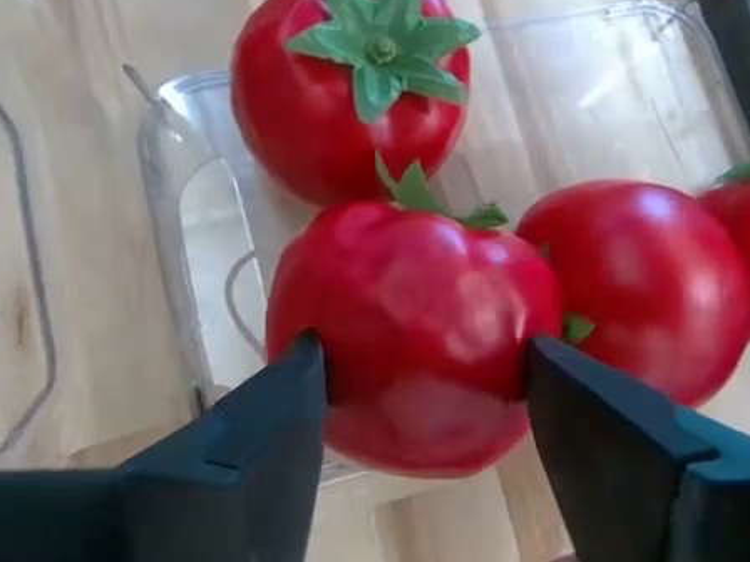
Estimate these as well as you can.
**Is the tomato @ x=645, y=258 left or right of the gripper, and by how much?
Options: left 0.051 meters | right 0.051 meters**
right 0.051 meters

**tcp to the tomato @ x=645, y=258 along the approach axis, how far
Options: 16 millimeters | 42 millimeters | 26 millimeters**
26 millimeters

